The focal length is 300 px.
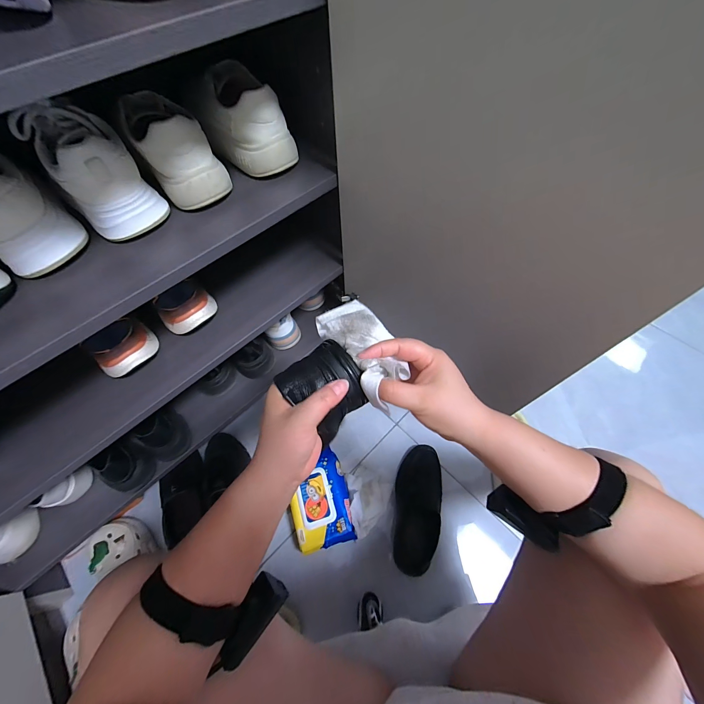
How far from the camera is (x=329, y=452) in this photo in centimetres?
73.0

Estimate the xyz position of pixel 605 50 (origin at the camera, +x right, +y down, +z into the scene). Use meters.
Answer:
(0.277, -0.329, 0.331)

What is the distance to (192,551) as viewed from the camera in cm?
24.5

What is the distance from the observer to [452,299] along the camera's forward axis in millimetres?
598

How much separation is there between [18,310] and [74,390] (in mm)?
176

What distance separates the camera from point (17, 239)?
33.1cm

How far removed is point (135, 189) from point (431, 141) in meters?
0.415

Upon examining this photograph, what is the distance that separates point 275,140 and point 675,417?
3.766ft

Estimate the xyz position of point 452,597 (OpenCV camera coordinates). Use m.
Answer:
(0.205, 0.500, 0.617)

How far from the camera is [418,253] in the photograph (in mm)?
597

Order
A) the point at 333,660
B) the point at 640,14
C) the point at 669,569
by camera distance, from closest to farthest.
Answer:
the point at 669,569, the point at 640,14, the point at 333,660

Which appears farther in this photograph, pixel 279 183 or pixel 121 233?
pixel 279 183

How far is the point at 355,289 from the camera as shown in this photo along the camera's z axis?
64.8cm

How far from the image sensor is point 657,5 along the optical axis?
286 millimetres

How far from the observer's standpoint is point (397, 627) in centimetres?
45.5

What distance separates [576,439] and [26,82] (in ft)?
3.569

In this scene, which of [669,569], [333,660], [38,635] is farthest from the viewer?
[38,635]

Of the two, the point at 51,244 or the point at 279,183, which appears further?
the point at 279,183

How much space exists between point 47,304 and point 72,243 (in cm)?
8.0

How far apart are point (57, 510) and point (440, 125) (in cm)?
94.8

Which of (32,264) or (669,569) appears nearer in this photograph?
(669,569)

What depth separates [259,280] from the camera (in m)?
0.615

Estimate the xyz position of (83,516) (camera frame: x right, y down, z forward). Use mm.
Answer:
(-532, 325, 601)
